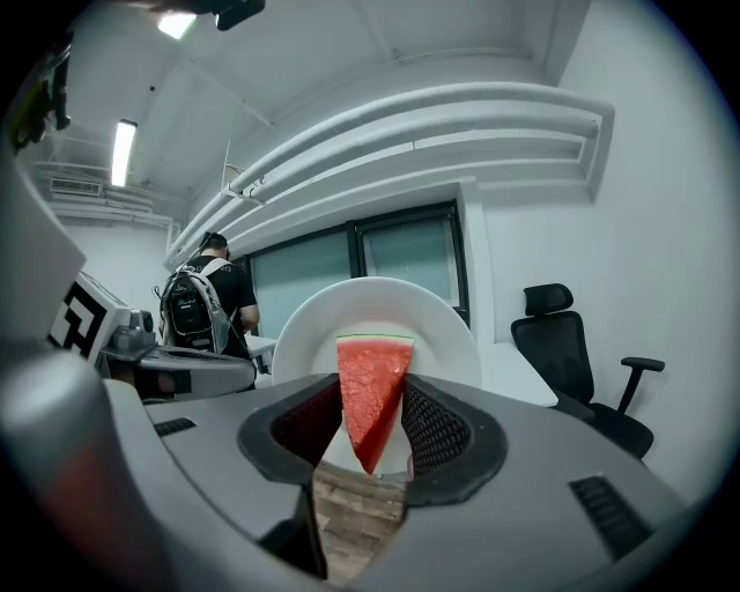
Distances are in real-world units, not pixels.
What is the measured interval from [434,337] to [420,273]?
1338mm

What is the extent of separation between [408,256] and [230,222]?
1852 millimetres

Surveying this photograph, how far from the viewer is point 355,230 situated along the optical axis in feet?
4.96

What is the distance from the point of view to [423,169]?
1.05 m

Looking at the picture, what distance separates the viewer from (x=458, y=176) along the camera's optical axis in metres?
0.94

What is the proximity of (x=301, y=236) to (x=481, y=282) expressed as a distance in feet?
5.68

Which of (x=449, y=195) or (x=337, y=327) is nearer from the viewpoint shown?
(x=337, y=327)

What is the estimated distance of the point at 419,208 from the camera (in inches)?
51.79

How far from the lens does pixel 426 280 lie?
4.551 feet

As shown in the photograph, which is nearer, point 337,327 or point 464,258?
point 337,327

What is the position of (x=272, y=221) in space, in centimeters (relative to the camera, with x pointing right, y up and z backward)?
(-99.7, 71.5, -155.7)

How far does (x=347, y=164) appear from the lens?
42.35 inches

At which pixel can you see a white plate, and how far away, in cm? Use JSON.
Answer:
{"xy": [382, 304], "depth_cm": 12.6}

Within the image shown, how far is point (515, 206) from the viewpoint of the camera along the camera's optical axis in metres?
0.86

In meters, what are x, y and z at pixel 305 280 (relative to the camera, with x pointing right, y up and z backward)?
(-0.705, 0.127, -1.817)

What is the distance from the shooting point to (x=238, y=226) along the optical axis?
1.63 meters

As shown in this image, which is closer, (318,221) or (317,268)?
(318,221)

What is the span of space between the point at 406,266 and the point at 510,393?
1.15 meters

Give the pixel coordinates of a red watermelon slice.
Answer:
(372, 394)
